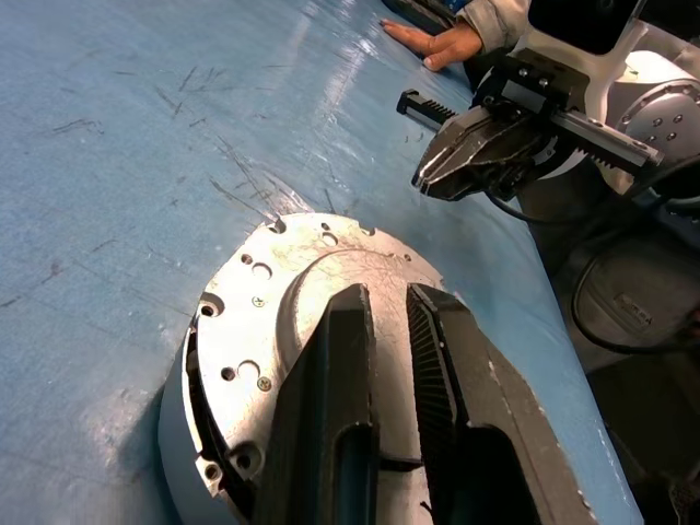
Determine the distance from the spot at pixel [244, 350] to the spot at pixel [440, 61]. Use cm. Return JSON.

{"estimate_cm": 60.9}

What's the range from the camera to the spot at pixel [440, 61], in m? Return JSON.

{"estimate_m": 0.603}

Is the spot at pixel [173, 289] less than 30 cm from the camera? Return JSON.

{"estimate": true}

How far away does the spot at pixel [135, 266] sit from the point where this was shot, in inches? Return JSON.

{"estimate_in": 5.3}

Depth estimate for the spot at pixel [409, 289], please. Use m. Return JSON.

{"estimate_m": 0.105}

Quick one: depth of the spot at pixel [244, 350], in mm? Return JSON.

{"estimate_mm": 100}

